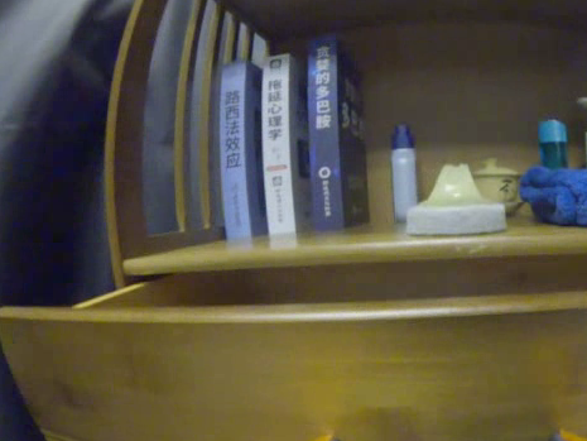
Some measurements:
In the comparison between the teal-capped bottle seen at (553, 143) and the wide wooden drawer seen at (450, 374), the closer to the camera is the wide wooden drawer.
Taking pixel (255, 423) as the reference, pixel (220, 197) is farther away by 34.6 cm.
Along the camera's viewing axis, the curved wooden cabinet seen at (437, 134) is 58.0 cm out.
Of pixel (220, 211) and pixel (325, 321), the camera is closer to pixel (325, 321).
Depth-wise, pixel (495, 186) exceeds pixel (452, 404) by 32.5 cm.
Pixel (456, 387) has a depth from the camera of 12.1 cm.
